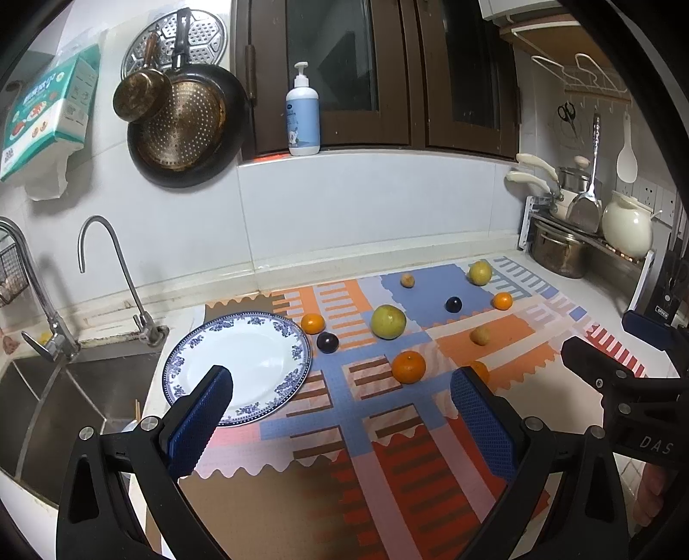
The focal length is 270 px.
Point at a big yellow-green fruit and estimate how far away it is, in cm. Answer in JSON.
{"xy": [388, 322], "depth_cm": 35.5}
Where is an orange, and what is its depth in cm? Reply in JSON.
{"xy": [408, 364], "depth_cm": 29.4}
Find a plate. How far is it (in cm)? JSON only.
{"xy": [264, 350], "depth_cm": 36.0}
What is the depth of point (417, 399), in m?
0.281
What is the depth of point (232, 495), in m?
0.183
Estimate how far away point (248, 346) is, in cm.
36.9
